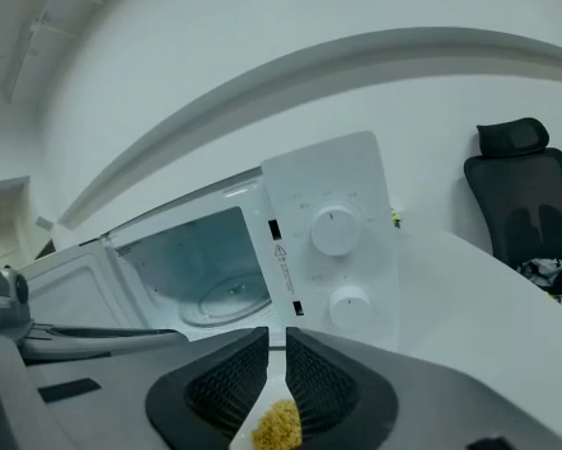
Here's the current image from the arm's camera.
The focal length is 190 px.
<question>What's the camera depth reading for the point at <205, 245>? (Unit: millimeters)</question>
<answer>approx. 533 millimetres</answer>
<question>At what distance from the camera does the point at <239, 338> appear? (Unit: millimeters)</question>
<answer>approx. 90 millimetres</answer>
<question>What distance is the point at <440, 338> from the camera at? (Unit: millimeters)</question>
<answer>approx. 182 millimetres</answer>
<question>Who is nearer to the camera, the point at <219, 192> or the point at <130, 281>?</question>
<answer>the point at <219, 192></answer>
